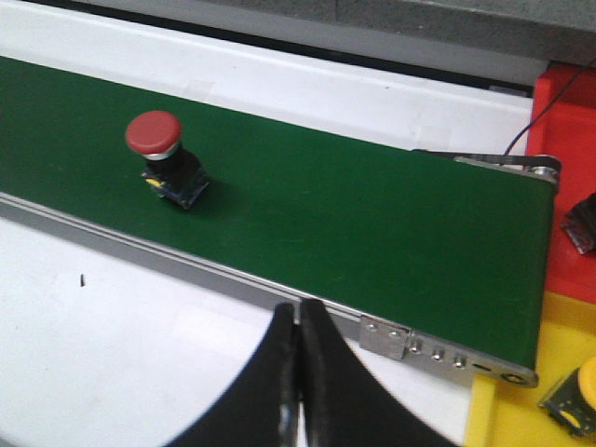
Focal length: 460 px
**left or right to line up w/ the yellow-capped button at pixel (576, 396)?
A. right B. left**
A. right

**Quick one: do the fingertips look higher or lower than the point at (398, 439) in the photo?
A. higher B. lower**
A. higher

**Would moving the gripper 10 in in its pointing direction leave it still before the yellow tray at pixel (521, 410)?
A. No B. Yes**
A. No

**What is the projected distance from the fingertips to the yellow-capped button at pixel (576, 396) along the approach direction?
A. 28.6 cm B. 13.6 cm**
B. 13.6 cm

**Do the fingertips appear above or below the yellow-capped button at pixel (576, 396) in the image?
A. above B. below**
A. above

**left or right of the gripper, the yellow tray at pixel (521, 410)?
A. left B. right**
B. right

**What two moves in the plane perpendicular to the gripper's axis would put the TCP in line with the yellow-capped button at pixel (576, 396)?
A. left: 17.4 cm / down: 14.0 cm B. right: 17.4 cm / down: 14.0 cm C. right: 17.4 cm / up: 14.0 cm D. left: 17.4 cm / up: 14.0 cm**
B. right: 17.4 cm / down: 14.0 cm

